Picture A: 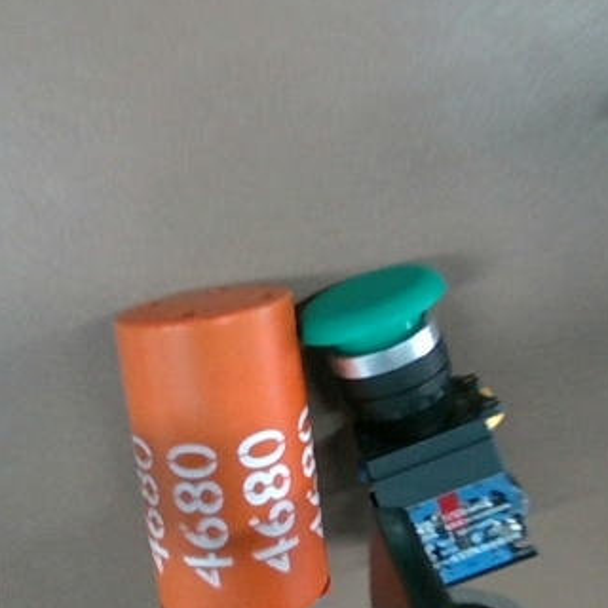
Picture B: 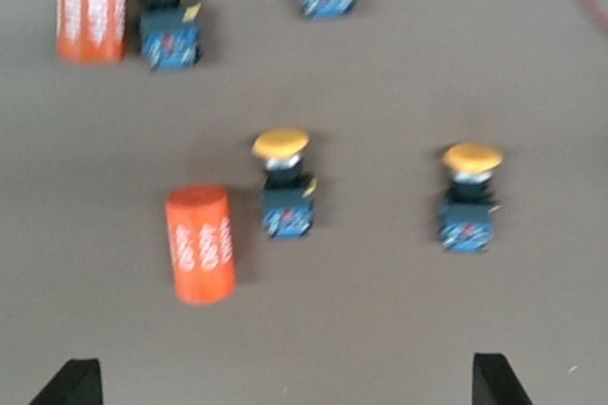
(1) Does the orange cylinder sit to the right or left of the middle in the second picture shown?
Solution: Left.
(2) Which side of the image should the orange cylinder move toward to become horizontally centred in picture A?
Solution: Right.
